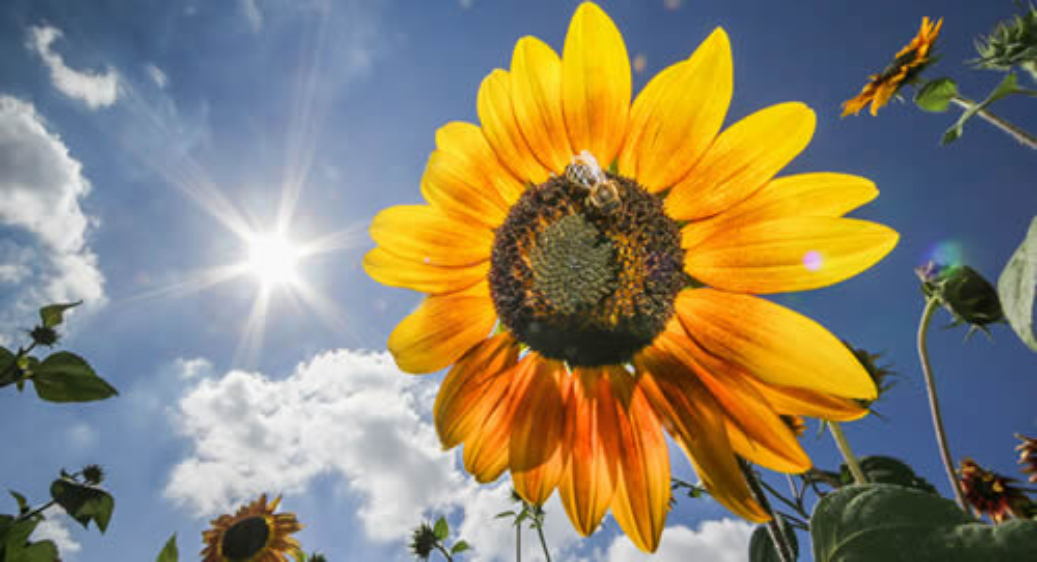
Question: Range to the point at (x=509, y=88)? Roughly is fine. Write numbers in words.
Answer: Eighteen centimetres

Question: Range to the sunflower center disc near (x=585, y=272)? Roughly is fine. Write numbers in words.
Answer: Fifteen centimetres

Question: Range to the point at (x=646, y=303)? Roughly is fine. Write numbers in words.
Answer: Fifteen centimetres

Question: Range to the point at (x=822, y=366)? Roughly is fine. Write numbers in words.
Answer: Thirteen centimetres

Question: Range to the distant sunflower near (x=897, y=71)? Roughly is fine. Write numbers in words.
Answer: Fifty centimetres

